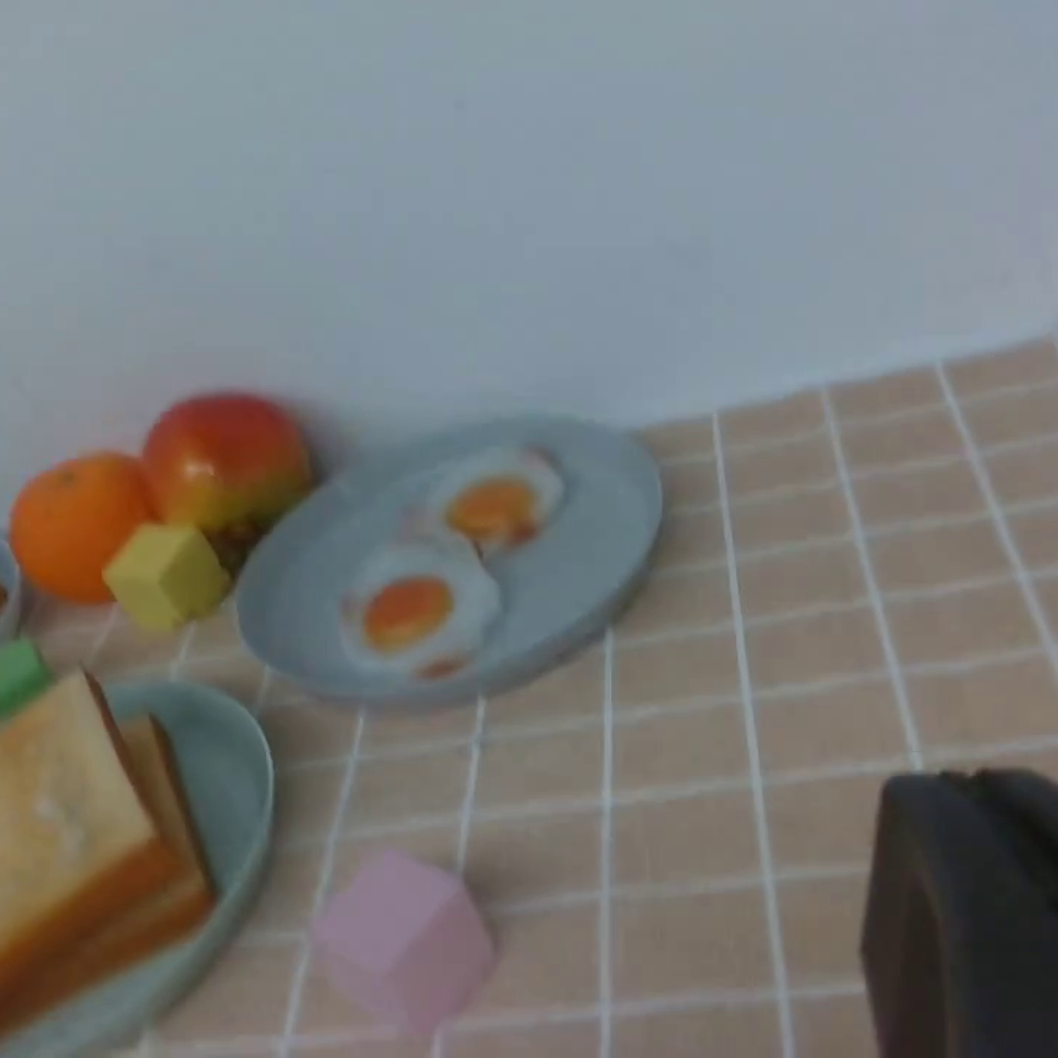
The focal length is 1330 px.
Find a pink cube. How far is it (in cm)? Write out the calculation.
Location: (397, 935)
Edge pixels: (344, 890), (472, 993)
Apparent size = √((472 - 344)² + (993 - 890)²) = 164 px
Physical size ≈ 4.7 cm
Depth = focal length × physical size / apparent size = 1330 × 4.7 / 164 = 38.1 cm
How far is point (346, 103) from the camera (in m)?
0.54
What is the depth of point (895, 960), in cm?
9.8
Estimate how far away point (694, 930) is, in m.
0.38
